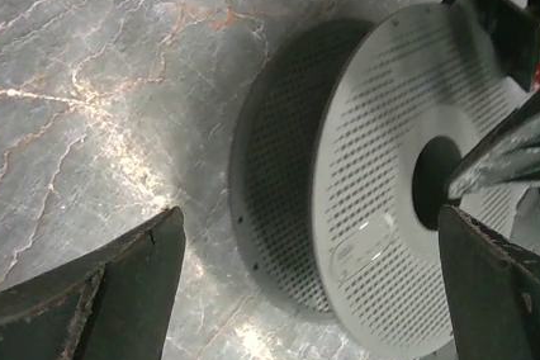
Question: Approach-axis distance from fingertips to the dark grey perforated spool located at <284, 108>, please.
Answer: around 12.2 cm

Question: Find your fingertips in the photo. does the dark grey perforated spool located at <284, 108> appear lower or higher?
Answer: higher

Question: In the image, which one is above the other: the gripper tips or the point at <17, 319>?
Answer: the gripper tips

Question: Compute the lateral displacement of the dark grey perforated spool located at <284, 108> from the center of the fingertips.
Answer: 1.5 cm to the left

